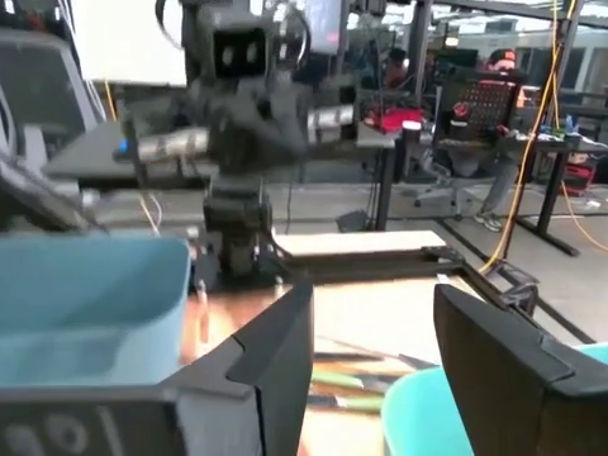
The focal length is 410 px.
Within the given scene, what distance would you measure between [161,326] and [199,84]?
0.195 m

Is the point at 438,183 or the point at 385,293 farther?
the point at 438,183

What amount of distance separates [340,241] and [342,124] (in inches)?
17.13

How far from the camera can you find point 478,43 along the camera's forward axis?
337.1 cm

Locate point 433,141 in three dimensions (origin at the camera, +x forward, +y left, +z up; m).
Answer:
(2.230, -0.728, 0.485)

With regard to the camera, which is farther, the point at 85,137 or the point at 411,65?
the point at 411,65

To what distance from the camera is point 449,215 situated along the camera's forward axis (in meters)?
3.343

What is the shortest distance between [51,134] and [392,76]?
2.374 meters

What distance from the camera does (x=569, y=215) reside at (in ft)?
11.468

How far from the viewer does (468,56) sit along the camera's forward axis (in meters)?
3.396

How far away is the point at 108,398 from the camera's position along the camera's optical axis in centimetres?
3.7

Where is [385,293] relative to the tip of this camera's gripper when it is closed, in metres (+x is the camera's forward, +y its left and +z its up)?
(0.508, -0.105, -0.081)

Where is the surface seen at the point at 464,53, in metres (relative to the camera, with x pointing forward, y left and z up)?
(3.385, -1.376, 1.496)

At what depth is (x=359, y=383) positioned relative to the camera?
0.441m

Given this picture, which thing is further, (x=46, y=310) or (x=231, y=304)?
(x=231, y=304)

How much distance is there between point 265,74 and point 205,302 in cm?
35.0

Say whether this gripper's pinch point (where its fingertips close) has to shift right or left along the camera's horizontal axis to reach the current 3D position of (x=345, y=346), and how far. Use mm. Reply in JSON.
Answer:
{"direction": "right", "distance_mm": 31}

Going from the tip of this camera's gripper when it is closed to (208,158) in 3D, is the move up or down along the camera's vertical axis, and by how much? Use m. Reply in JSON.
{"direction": "up", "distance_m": 0.070}

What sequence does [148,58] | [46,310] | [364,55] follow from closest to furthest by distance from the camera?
[46,310] → [148,58] → [364,55]

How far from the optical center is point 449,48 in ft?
11.026

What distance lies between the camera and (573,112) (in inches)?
155.02

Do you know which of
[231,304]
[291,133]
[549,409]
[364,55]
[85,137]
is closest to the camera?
[549,409]

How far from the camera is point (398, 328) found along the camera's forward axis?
53.7 cm

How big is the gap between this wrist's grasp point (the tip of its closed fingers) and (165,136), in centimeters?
24.7

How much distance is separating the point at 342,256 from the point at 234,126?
450mm

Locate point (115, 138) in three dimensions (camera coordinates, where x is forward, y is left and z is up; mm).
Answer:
(1170, 513, 246)

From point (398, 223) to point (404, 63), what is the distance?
1.309 meters
